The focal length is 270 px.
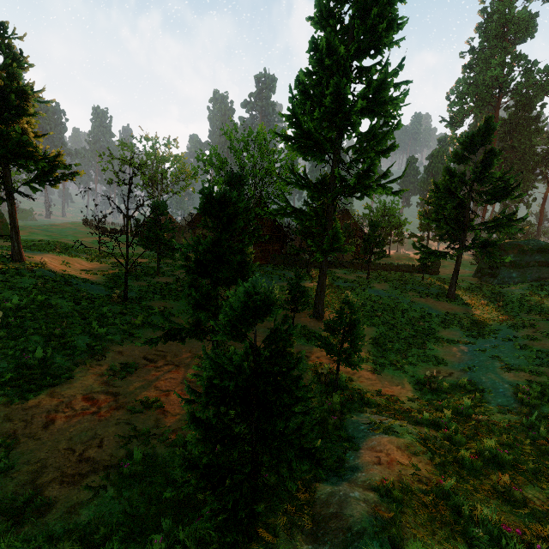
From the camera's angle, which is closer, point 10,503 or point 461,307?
point 10,503

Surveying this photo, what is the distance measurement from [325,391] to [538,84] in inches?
2946

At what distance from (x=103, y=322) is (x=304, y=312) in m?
12.3

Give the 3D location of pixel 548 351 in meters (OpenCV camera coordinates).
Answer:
(13.12, 3.68, 13.14)

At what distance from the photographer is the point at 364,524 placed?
369cm

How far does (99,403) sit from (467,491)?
27.2 feet

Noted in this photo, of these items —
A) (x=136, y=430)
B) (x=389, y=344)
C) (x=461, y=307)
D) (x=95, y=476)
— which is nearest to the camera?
(x=95, y=476)

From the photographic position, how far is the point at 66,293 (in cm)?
1309

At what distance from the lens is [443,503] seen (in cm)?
436

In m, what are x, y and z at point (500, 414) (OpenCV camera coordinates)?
(7.45, 4.62, 9.05)

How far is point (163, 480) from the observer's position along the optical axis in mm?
4883

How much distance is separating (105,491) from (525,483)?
25.7 ft

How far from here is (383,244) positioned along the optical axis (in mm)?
27938

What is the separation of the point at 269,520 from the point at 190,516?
119cm

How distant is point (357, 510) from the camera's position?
3.95 m

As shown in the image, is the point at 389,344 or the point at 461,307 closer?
the point at 389,344

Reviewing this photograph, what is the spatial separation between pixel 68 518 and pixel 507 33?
83.9 metres

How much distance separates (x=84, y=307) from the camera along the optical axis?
12469mm

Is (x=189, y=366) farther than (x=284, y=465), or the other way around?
(x=189, y=366)

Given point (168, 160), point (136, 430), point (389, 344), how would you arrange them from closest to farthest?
point (136, 430) → point (389, 344) → point (168, 160)

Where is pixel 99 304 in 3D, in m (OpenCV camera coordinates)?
(-8.52, 1.48, 13.34)

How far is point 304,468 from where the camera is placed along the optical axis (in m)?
2.86

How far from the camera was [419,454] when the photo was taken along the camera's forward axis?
5.77 m
